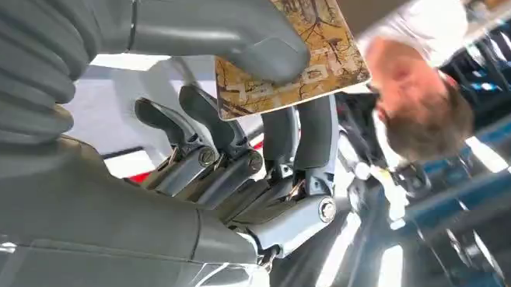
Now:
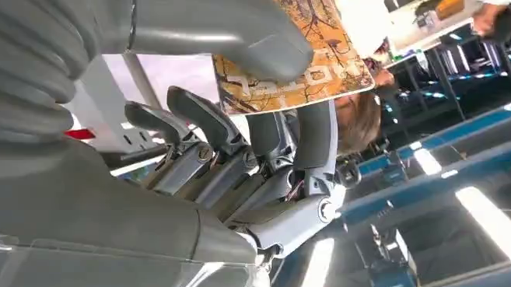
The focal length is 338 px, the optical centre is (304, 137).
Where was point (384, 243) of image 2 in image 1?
[463, 248]
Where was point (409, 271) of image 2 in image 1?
[496, 276]
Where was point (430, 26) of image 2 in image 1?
[481, 20]
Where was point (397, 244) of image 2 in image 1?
[477, 248]
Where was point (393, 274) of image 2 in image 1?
[478, 280]
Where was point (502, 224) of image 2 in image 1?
out of view
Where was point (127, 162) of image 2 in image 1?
hidden
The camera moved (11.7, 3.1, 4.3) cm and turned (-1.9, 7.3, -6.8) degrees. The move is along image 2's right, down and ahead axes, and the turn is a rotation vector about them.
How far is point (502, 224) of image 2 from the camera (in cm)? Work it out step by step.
Same point in image 1: out of view, so can't triangulate
Depth: about 253.4 cm
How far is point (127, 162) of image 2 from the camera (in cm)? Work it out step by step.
Same point in image 1: hidden, so can't triangulate
Depth: about 124.4 cm
